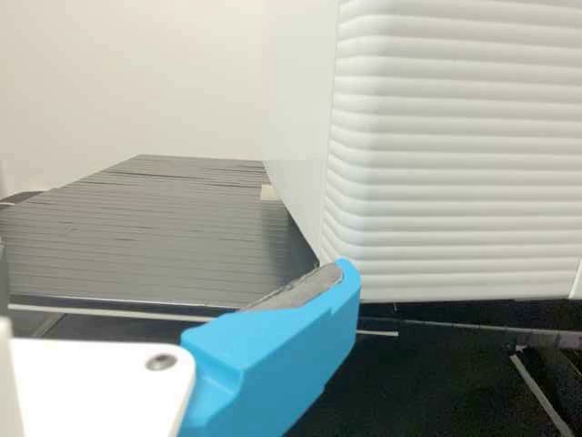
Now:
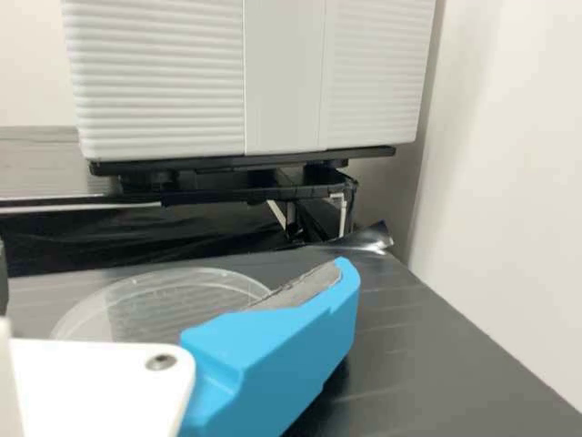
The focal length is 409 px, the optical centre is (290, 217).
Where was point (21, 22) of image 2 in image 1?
[197, 53]
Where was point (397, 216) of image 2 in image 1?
out of view
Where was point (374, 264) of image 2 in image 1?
out of view
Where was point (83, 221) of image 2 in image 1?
hidden
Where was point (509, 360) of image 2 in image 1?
out of view
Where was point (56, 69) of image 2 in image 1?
[225, 101]
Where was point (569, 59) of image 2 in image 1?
out of view
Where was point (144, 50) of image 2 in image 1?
[465, 147]
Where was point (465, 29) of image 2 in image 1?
out of view
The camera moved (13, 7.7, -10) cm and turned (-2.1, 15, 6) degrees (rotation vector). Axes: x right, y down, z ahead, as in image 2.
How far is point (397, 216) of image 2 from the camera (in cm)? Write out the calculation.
Match in image 1: out of view, so can't triangulate
Estimated depth ≈ 48.9 cm
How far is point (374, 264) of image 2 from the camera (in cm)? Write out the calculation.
Match in image 1: out of view, so can't triangulate
Estimated depth ≈ 23.2 cm
